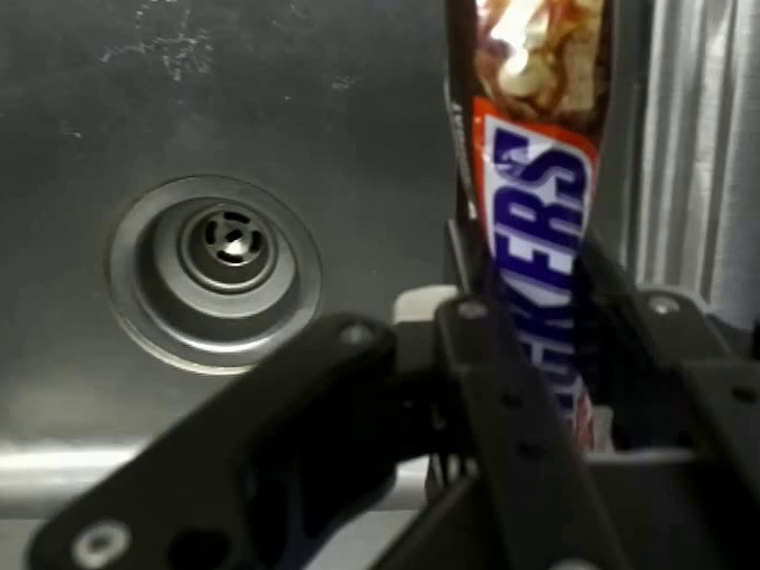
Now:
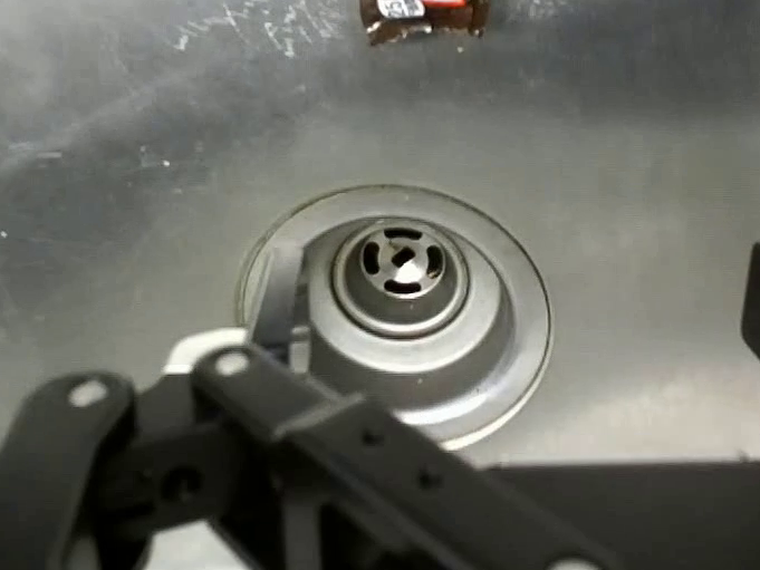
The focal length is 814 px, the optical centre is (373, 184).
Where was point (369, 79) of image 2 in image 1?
[226, 105]
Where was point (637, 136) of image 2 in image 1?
[390, 174]
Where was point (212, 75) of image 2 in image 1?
[121, 82]
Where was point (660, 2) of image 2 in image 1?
[412, 94]
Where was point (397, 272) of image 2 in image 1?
[228, 246]
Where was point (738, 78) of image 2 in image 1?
[454, 149]
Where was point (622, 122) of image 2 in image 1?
[382, 163]
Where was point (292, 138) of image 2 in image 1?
[168, 134]
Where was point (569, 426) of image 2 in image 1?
hidden
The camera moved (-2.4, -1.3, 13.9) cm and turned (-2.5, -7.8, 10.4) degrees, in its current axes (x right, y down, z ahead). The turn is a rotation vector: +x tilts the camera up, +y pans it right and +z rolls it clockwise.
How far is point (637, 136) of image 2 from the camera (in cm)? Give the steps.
In image 1: (390, 174)
Lens distortion: small
With the camera's turn undone = (390, 174) rotated by (2.5, 7.8, -10.4) degrees = (496, 125)
Shift in x = 496 - 637 = -141 px
Pixels from centre = 496 - 373 = 123 px
Depth = (focal length * move right - pixels from centre * move ahead) / shift = (814 * (-2.4) - 123 * 13.9) / (-141) = (-1953.6 - 1709.7) / (-141) = -3663.3 / (-141) = 26.0 cm
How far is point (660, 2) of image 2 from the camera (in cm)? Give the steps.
In image 1: (412, 94)
Lens distortion: small
With the camera's turn undone = (412, 94) rotated by (2.5, 7.8, -10.4) degrees = (504, 41)
Shift in x = 504 - 660 = -156 px
Pixels from centre = 504 - 373 = 131 px
Depth = (focal length * move right - pixels from centre * move ahead) / shift = (814 * (-2.4) - 131 * 13.9) / (-156) = (-1953.6 - 1820.9) / (-156) = -3774.5 / (-156) = 24.2 cm
